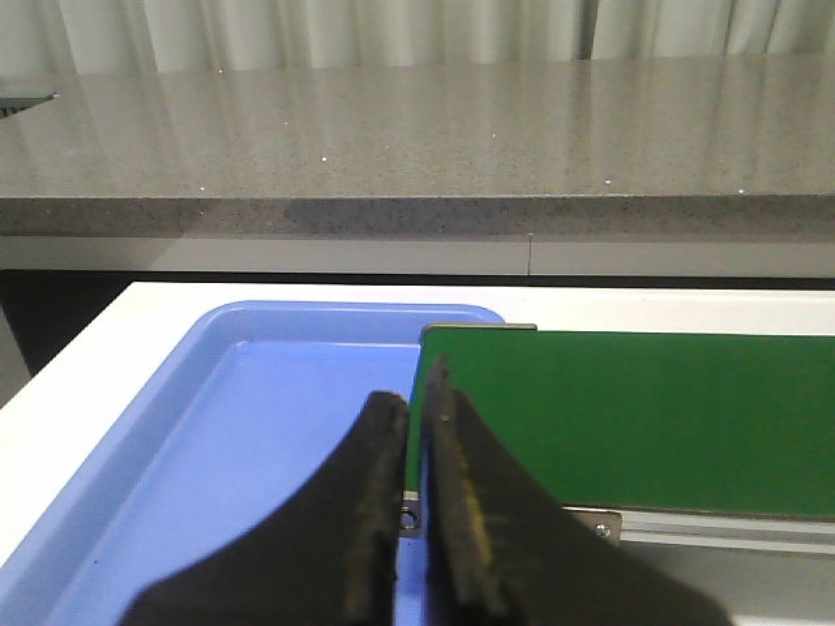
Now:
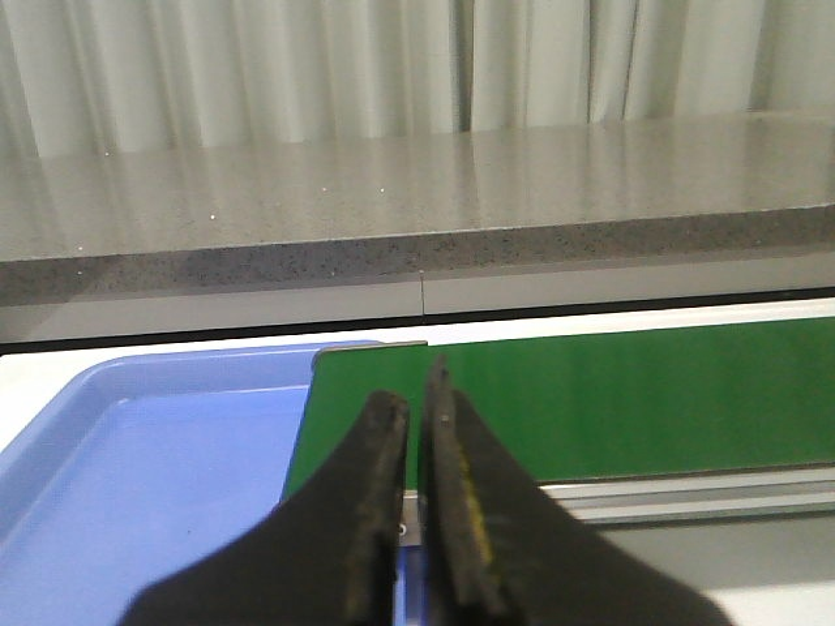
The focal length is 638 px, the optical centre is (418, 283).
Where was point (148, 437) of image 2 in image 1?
[264, 384]
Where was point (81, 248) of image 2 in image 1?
[203, 188]
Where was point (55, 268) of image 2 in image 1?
[180, 206]
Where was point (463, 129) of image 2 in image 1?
[583, 57]
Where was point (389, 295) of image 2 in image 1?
[495, 254]
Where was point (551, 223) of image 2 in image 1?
[676, 193]
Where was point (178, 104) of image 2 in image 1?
[289, 24]
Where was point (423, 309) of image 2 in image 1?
[530, 271]
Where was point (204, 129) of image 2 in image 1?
[314, 50]
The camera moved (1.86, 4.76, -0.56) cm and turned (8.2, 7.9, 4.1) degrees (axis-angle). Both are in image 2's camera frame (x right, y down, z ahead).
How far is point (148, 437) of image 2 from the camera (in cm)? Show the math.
Match in image 1: (264, 384)
Lens distortion: small
Without the rotation = (264, 384) rotated by (-8.2, -7.9, -4.1) degrees = (171, 503)
Disparity in y = 503 - 437 = 66 px
Pixels from centre = 503 - 283 = 220 px
Depth = (focal length * move down - pixels from centre * move ahead) / disparity = (638 * 4.76 - 220 * (-0.56)) / 66 = (3036.88 - (-123.2)) / 66 = 3160.08 / 66 = 47.9 cm
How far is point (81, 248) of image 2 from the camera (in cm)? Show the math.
Match in image 1: (203, 188)
Lens distortion: small
Without the rotation = (203, 188) rotated by (-8.2, -7.9, -4.1) degrees = (99, 297)
Disparity in y = 297 - 248 = 49 px
Pixels from centre = 297 - 283 = 14 px
Depth = (focal length * move down - pixels from centre * move ahead) / disparity = (638 * 4.76 - 14 * (-0.56)) / 49 = (3036.88 - (-7.84)) / 49 = 3044.72 / 49 = 62.1 cm
